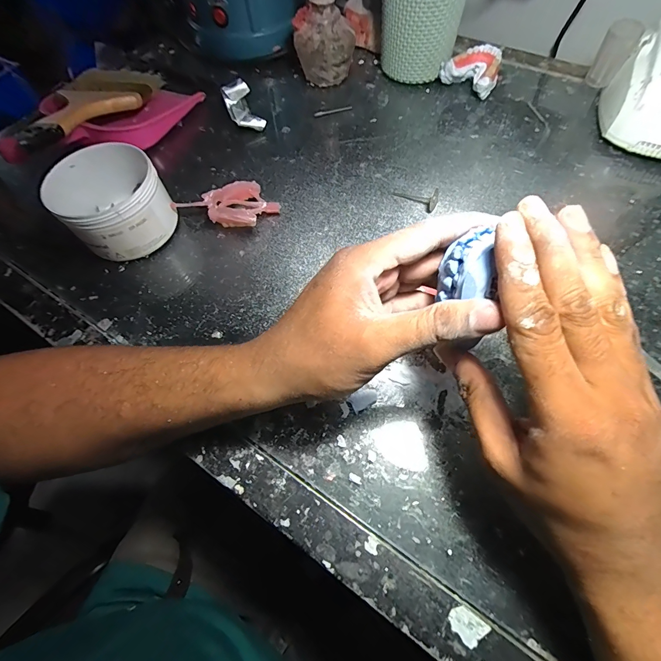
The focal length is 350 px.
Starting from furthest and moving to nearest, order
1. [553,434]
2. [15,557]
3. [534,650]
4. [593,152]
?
1. [15,557]
2. [593,152]
3. [534,650]
4. [553,434]

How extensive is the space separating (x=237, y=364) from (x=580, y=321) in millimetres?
170

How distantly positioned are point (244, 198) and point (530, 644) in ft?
1.314

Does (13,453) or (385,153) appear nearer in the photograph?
(13,453)

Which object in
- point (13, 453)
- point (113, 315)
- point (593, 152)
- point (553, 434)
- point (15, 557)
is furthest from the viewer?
point (15, 557)

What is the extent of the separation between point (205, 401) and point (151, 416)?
0.115 ft

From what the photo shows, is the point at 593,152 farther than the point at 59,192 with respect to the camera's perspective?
Yes

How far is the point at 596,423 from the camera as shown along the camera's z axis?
13.7 centimetres

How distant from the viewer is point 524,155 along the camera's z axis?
373 mm

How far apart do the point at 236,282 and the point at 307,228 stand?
0.290ft

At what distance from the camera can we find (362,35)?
18.45 inches

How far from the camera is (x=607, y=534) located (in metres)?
0.144

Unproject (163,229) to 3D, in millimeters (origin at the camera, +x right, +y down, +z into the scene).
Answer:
(-158, -96, 327)

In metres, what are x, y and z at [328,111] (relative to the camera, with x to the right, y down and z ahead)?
(-0.003, -0.269, 0.424)

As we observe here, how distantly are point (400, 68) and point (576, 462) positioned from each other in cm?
47.2

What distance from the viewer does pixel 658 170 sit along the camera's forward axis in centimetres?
35.4

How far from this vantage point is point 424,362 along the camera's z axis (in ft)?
0.887

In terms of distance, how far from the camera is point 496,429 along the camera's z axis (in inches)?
6.96

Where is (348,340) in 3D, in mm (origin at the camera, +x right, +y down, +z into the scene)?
(9, 5, 174)

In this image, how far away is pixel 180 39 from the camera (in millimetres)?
506

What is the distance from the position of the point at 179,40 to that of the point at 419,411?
61.7 cm

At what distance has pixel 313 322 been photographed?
18.1 cm
